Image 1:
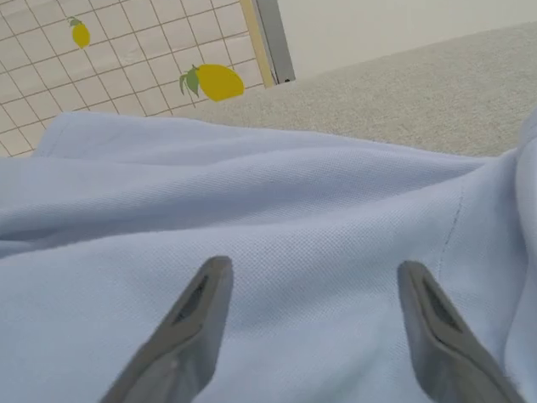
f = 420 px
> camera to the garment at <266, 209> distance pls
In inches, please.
around 7.3 in
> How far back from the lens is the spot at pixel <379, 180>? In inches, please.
around 7.1 in
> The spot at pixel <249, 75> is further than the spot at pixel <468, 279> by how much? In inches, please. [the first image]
around 27.4 in
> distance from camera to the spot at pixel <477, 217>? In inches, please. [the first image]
around 6.1 in
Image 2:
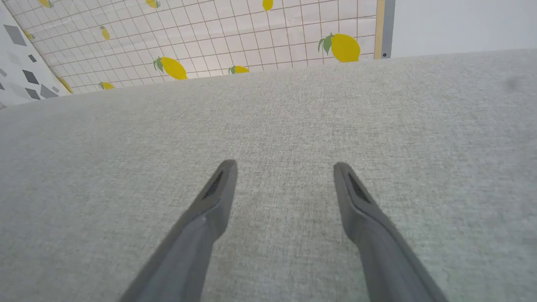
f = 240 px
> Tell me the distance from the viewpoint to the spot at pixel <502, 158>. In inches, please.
around 4.2 in
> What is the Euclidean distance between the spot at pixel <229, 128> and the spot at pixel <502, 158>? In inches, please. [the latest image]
around 6.1 in
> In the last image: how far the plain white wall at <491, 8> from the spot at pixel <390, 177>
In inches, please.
around 37.1 in
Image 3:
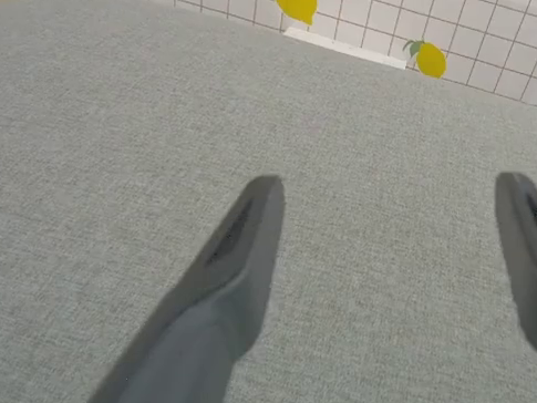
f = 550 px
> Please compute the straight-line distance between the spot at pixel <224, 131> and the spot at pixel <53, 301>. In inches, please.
around 5.3 in
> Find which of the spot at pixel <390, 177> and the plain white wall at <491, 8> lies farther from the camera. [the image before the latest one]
the plain white wall at <491, 8>
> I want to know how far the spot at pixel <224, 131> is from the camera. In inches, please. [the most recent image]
around 12.6 in
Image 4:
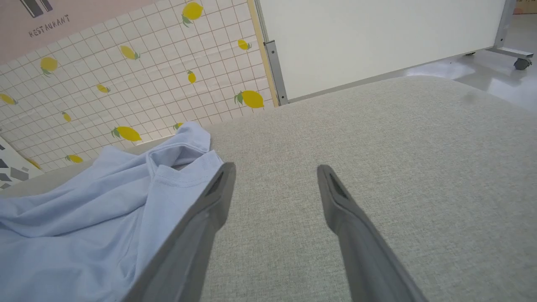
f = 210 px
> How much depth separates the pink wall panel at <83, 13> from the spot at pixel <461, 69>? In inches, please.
around 14.2 in
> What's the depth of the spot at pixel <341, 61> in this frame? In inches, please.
around 38.6 in
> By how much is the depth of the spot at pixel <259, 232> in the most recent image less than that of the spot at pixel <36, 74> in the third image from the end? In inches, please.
34.2 in
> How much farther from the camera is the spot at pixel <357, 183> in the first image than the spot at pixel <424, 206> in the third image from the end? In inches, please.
3.3 in
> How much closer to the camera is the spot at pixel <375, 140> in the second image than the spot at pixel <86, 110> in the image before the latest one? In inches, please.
7.5 in
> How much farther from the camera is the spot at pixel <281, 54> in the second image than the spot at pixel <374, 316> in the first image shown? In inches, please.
23.9 in
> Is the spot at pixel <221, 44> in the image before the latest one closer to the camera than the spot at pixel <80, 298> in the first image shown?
no
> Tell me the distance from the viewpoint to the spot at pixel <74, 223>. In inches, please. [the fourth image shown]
around 8.7 in
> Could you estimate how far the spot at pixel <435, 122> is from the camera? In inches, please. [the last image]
around 9.9 in
